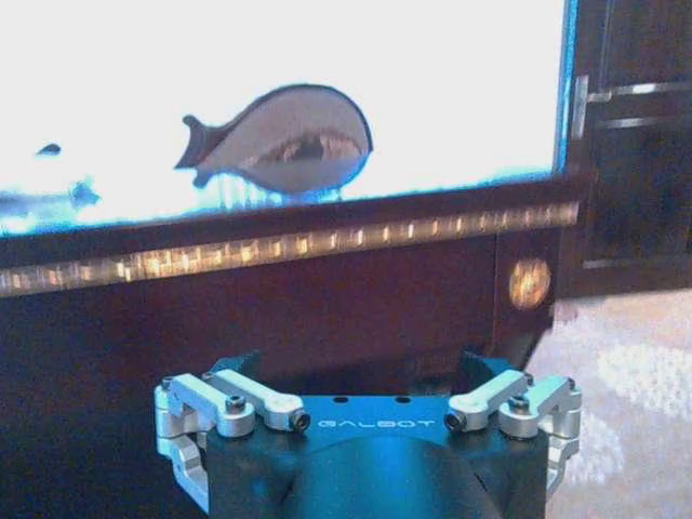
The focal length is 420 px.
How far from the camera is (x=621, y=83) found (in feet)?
5.21

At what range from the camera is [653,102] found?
1.60 m

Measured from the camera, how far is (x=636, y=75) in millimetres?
1578

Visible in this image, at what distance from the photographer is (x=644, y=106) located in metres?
1.60
